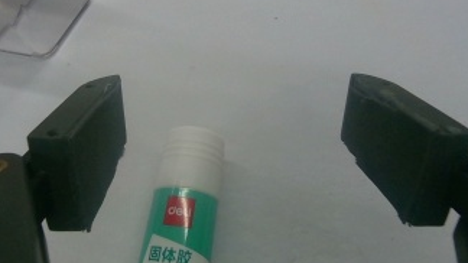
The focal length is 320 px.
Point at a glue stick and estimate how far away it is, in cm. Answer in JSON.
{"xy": [176, 244], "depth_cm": 10.2}
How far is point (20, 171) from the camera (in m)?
0.06
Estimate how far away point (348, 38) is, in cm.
18.5
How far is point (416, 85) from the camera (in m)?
0.16
